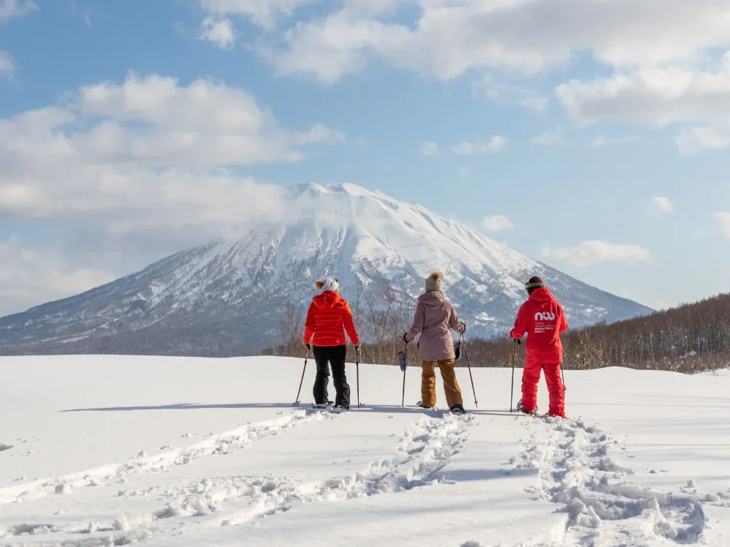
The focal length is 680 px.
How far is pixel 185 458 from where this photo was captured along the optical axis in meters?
6.40

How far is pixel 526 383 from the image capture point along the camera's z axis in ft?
30.2

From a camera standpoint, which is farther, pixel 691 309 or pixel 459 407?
pixel 691 309

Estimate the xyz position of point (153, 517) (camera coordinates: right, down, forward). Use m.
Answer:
(-1.38, 1.59, 4.38)

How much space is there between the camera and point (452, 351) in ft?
31.9

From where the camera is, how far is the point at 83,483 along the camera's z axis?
5490 millimetres

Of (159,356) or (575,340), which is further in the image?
(575,340)

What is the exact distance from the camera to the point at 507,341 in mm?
60409

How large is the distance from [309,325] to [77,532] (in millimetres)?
6123

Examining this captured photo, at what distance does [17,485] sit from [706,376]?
16.1 metres

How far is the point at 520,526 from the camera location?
3978mm

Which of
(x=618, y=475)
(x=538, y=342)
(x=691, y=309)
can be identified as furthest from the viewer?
(x=691, y=309)

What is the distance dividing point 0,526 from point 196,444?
274 cm

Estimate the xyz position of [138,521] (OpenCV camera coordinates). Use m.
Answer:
(-1.43, 1.57, 4.28)

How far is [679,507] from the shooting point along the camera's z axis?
436 cm

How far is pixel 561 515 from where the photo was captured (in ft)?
13.8

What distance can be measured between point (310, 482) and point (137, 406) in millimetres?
5529

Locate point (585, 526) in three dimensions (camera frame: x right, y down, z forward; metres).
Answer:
(1.32, 1.52, 4.08)

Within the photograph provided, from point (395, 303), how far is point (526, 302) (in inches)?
844

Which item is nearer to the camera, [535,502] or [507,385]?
[535,502]

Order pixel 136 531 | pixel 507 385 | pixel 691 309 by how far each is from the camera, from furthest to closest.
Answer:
pixel 691 309 → pixel 507 385 → pixel 136 531

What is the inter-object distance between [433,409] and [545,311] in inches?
82.6

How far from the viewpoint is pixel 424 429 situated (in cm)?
771
